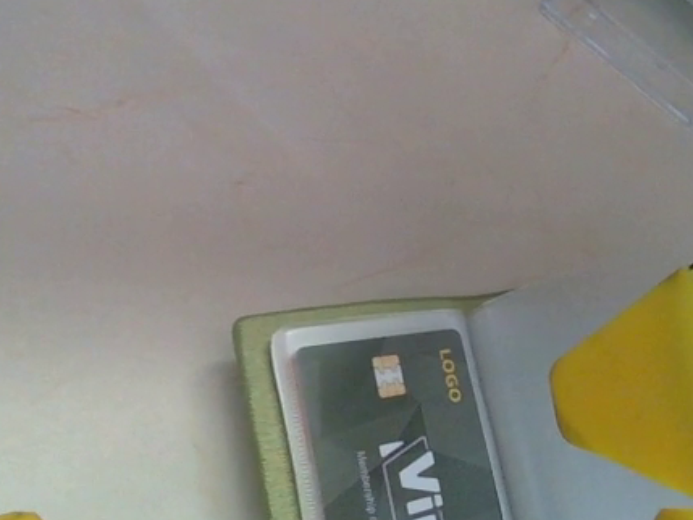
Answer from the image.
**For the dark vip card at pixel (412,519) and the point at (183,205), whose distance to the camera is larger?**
The point at (183,205)

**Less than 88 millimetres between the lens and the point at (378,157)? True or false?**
False

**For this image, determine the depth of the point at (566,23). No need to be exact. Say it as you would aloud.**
Two hundred fifty-eight millimetres

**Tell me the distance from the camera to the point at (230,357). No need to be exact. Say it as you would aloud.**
One hundred seventy-eight millimetres

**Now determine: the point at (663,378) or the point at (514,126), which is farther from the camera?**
The point at (514,126)

